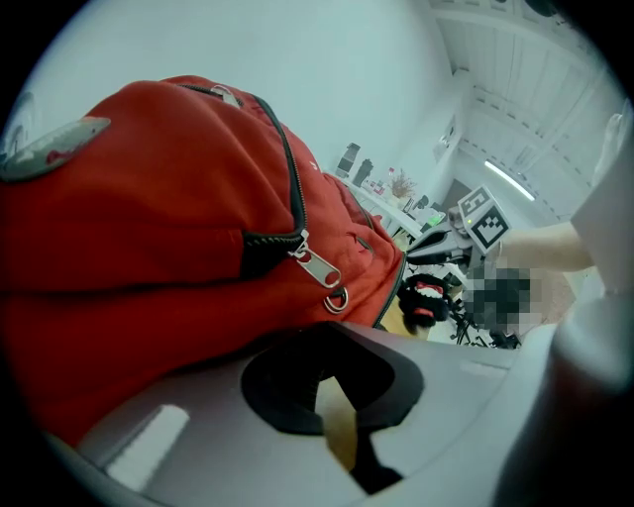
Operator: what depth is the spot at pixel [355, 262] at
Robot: 5.2 inches
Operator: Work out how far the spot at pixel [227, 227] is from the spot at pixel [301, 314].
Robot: 3.0 inches
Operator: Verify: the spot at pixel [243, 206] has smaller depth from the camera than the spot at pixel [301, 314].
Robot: yep
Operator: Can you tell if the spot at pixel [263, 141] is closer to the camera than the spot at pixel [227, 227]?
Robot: nope
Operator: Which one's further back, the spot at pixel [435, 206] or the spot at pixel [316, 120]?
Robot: the spot at pixel [435, 206]
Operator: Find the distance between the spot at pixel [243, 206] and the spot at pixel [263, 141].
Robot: 2.4 inches
